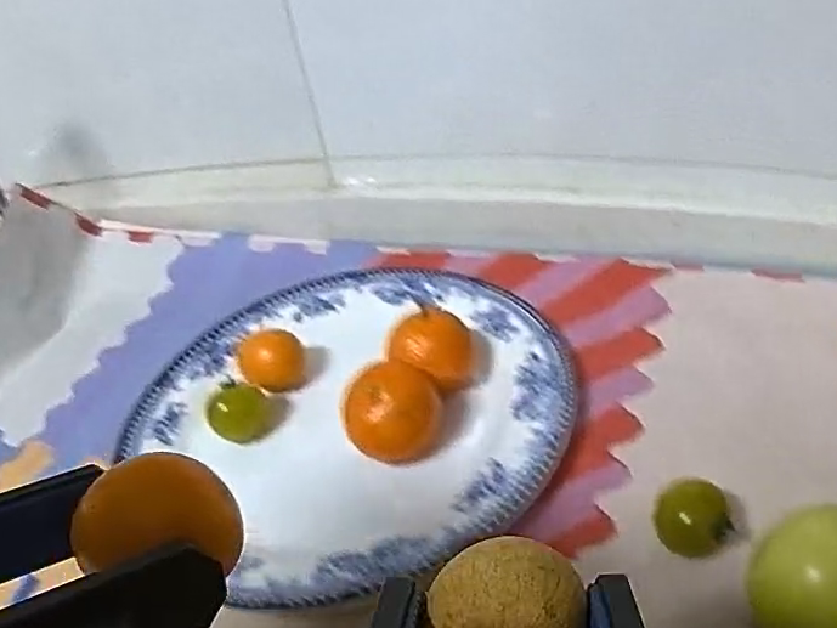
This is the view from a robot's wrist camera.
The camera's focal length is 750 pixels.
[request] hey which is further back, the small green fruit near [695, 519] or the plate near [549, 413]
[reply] Looking at the small green fruit near [695, 519] and the plate near [549, 413], the one further back is the plate.
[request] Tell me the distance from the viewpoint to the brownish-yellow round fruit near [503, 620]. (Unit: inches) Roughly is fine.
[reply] The brownish-yellow round fruit near [503, 620] sits 4 in from the camera.
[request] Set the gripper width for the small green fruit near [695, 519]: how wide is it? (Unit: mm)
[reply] The real width of the small green fruit near [695, 519] is roughly 29 mm.
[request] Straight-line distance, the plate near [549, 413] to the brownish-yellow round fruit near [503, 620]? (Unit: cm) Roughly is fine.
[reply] distance from the plate near [549, 413] to the brownish-yellow round fruit near [503, 620] is roughly 21 cm
